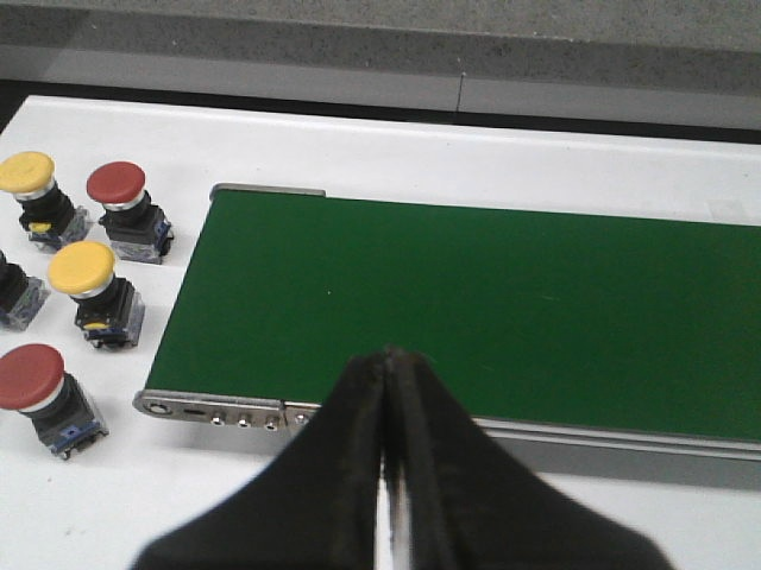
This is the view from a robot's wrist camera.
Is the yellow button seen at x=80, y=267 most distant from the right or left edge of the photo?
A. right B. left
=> A
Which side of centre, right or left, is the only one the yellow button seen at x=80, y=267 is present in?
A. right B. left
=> B
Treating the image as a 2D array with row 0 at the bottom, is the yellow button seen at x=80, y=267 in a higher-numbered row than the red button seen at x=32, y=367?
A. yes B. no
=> A
